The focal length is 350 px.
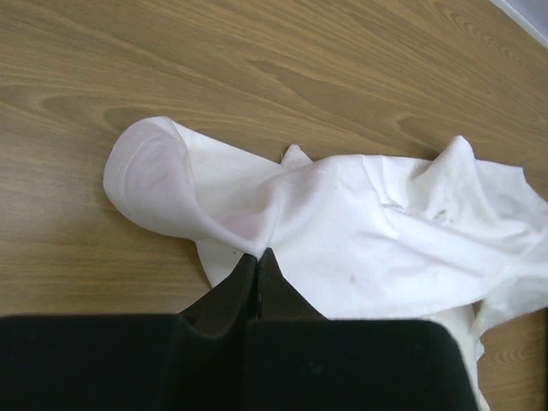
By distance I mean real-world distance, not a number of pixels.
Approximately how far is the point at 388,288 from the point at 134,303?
21.9cm

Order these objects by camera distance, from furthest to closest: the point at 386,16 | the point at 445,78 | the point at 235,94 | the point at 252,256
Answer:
the point at 445,78
the point at 386,16
the point at 235,94
the point at 252,256

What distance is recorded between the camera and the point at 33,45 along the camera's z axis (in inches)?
8.67

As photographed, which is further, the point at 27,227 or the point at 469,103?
the point at 469,103

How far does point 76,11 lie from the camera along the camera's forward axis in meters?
0.233

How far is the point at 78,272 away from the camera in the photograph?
0.226 meters

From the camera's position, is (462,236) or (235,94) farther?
(462,236)

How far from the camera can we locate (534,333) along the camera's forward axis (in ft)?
1.766

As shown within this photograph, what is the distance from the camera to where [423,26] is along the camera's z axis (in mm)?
428

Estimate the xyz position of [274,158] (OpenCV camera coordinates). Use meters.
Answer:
(0.000, -0.041, 0.307)

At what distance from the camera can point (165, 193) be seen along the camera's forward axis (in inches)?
7.94

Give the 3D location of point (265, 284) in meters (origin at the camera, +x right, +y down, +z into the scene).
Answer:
(-0.003, 0.023, 0.099)

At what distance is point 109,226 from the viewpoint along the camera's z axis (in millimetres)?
237

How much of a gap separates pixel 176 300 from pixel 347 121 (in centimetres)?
23.5

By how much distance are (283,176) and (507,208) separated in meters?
0.319

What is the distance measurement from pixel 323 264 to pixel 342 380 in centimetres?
26.3

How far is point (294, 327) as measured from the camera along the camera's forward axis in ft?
0.107

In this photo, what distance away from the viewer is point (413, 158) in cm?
40.5

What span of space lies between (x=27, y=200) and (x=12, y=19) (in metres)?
0.112

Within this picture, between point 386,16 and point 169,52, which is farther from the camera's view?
point 386,16

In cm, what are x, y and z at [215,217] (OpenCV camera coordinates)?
(-4.3, 0.9, 25.8)

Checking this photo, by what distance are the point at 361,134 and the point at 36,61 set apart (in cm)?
28.2

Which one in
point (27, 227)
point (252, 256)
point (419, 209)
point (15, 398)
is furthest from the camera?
point (419, 209)
